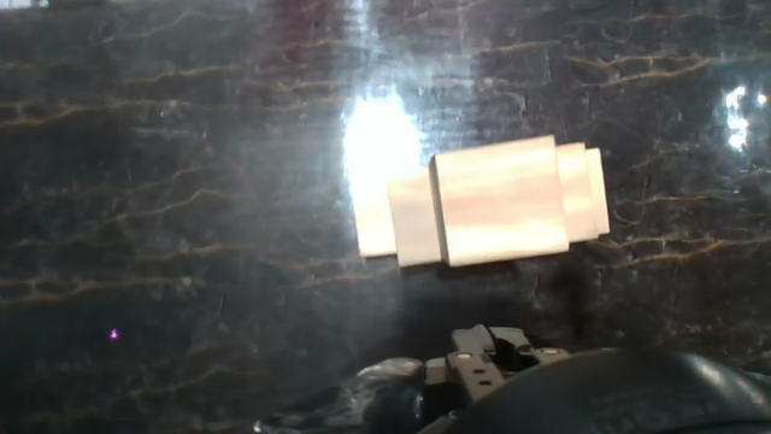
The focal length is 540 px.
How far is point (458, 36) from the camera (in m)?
0.44
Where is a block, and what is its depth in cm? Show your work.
Pixel: (496, 191)
Opposite edges: (490, 146), (506, 259)
Size in the image = √((506 − 490)² + (259 − 146)²) = 114 px
Actual size ≈ 5.8 cm
Distance from the camera = focal length × actual size / size in the image = 540 × 5.8 / 114 = 27.5 cm
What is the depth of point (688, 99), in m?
0.44
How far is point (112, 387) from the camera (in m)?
0.45
